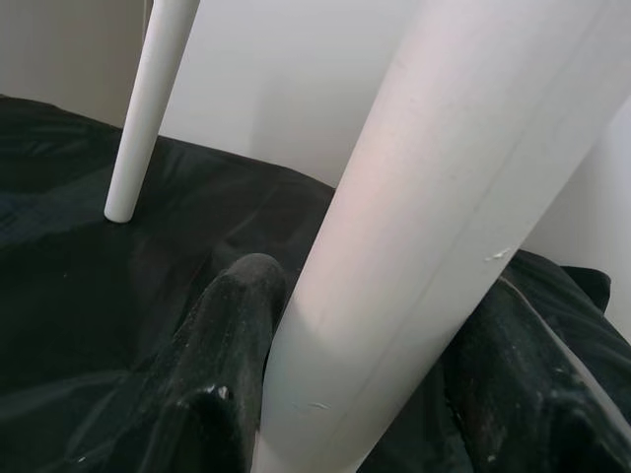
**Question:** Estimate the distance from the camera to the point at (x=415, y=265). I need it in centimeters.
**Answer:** About 6.3cm

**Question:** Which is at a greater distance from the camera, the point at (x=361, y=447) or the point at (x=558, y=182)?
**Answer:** The point at (x=361, y=447)

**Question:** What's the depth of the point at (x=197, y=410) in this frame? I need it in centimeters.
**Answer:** About 5.6cm

